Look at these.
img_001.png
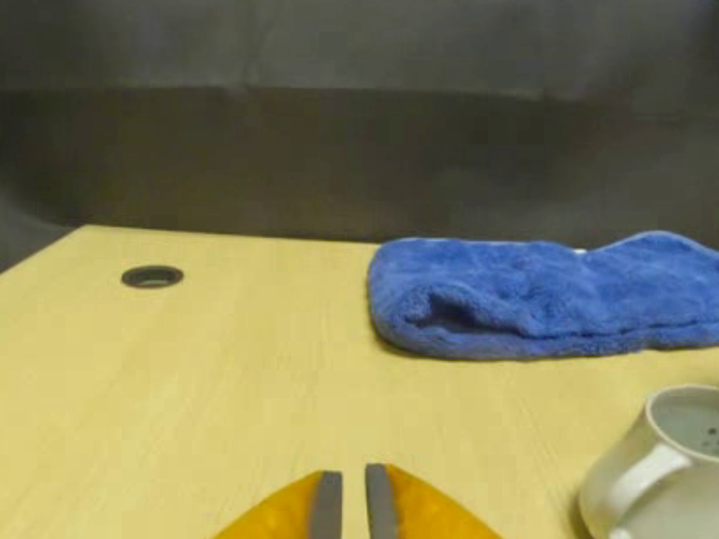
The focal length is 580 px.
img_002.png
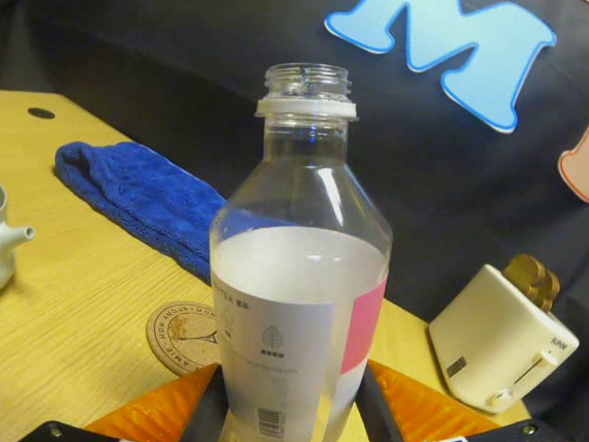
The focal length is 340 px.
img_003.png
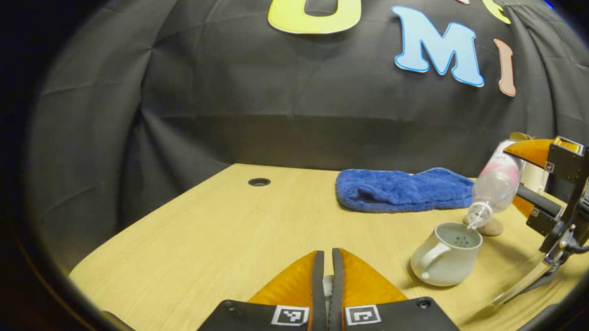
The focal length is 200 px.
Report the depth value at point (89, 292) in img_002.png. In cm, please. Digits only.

22.6

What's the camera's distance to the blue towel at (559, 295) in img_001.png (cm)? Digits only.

42.4

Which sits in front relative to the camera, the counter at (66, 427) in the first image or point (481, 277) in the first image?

counter at (66, 427) in the first image

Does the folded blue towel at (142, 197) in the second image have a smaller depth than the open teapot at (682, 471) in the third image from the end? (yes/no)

No

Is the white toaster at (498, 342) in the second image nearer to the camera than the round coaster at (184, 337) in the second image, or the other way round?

round coaster

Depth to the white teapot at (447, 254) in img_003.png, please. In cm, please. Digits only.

14.3

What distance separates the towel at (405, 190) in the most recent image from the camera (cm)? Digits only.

38.1

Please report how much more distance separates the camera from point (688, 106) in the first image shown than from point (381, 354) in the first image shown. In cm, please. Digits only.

19.2

